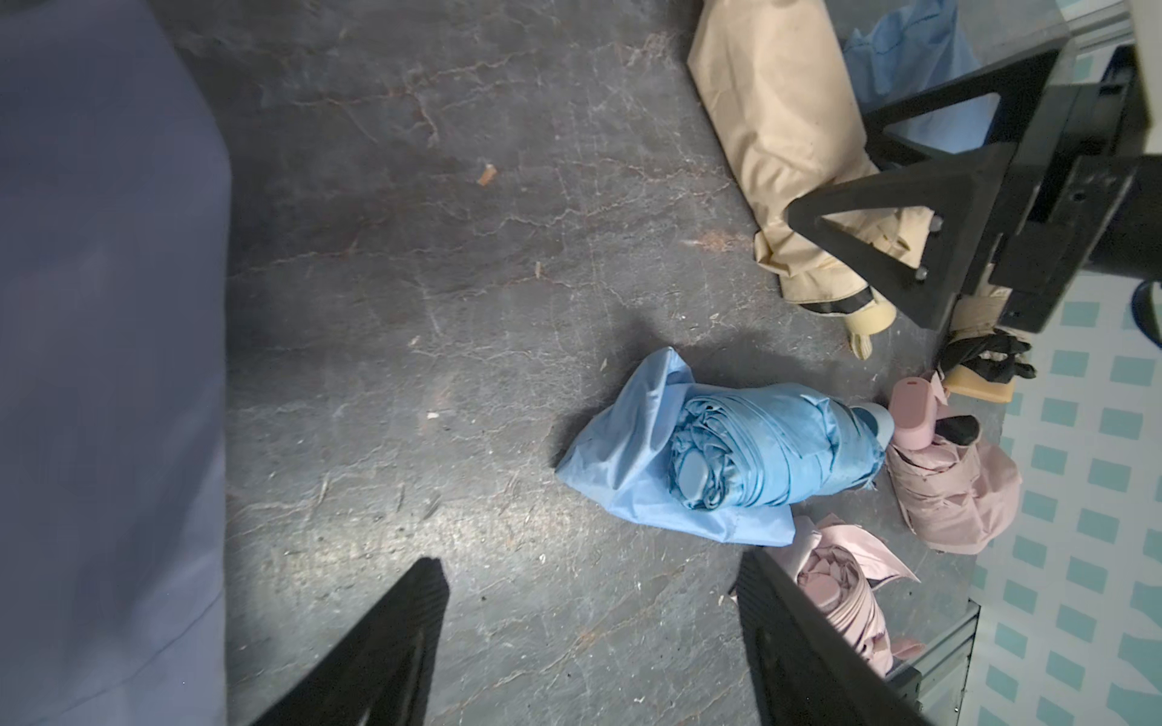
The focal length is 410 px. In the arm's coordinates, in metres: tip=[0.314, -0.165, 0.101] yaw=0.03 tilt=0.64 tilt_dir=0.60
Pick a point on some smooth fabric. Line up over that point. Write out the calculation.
Smooth fabric: pixel (914, 51)
Where the gripper would land: (475, 458)
Gap right in the picture ≈ 0.236 m
Gap up in the picture ≈ 0.184 m
Picture right, in the arm's axes = (cos(yaw), sin(yaw)) = (cos(0.03), sin(0.03)) = (1.000, 0.030)
Picture up, in the arm's axes = (-sin(yaw), cos(yaw)) = (-0.030, 1.000)
Move = gap right × picture right + gap up × picture up = 0.236 × (1.000, 0.030) + 0.184 × (-0.030, 1.000) = (0.230, 0.191) m
Goal = tip + move = (0.314, -0.165) + (0.230, 0.191) = (0.544, 0.026) m
Distance to move = √(0.230² + 0.191²) = 0.299 m
Lined up before the move (within 0.02 m)? 0.299 ≥ 0.02, so no
